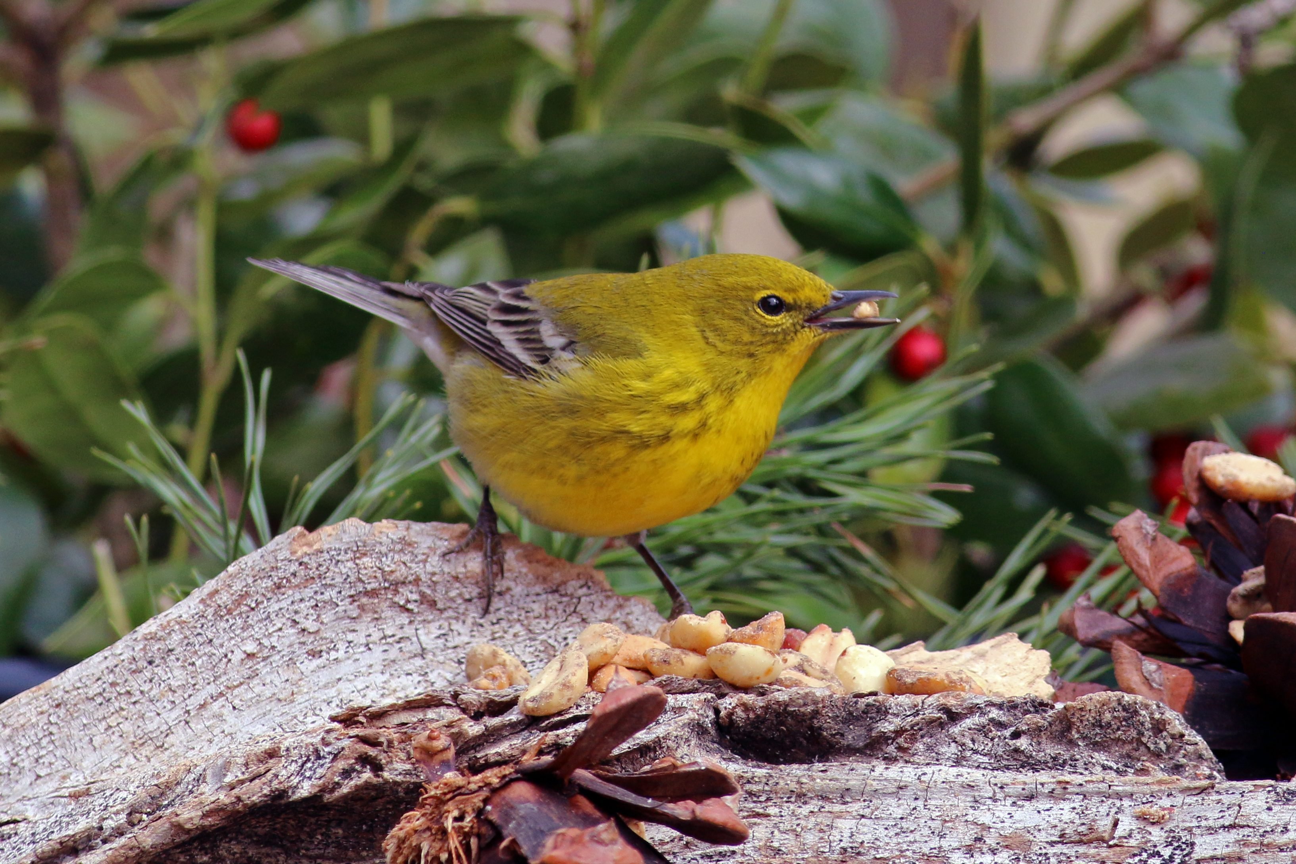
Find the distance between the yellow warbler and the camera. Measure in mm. 375 mm
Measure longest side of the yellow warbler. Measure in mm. 138 mm
